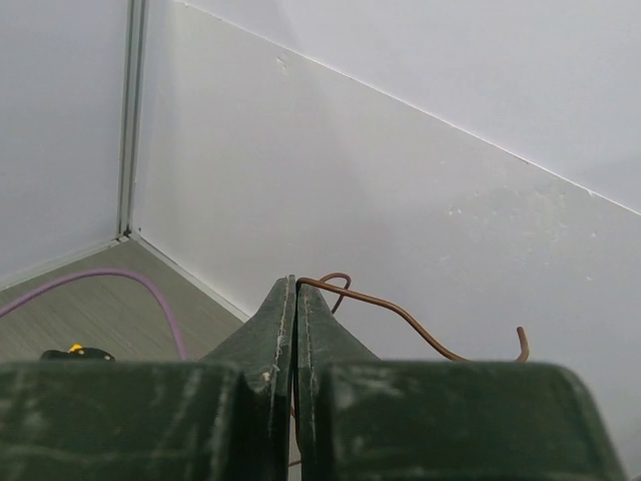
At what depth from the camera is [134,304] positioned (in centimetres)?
94.7

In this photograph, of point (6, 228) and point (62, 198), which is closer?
point (6, 228)

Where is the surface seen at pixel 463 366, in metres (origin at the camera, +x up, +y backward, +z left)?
(-0.010, -0.035, -0.011)

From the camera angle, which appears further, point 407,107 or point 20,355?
point 20,355

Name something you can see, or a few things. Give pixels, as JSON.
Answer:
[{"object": "cable", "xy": [403, 312]}]

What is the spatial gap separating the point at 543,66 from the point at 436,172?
0.20 m

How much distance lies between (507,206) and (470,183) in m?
0.07

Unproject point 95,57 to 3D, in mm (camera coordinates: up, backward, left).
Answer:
(376, -869, 463)

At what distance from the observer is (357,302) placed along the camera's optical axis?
86.3 cm

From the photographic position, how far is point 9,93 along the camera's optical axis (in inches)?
30.17

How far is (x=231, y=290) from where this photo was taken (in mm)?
1039

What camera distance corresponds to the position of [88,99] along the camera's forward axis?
0.90m

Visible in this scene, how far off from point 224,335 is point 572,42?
81.0 cm

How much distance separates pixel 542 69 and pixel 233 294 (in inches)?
30.23

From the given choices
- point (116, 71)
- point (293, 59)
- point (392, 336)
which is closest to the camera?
point (293, 59)

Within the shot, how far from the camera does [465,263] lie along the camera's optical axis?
2.380ft

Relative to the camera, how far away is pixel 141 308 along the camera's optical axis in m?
0.94

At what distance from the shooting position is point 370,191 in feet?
2.53
